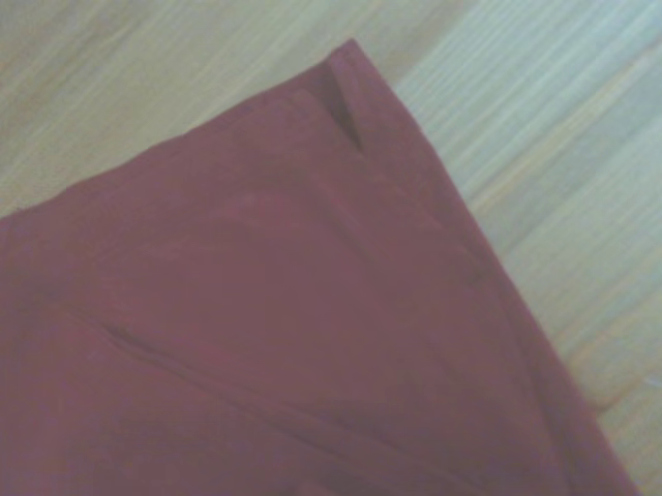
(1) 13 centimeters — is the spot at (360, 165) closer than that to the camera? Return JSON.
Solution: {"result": false}
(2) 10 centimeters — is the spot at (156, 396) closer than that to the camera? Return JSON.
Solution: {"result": false}
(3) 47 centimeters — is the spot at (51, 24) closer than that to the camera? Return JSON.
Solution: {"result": true}
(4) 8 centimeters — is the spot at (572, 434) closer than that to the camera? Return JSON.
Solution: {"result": false}
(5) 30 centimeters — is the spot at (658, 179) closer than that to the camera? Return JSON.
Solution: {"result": true}
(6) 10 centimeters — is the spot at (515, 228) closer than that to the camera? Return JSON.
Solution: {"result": false}
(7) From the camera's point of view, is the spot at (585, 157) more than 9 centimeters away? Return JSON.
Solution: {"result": true}
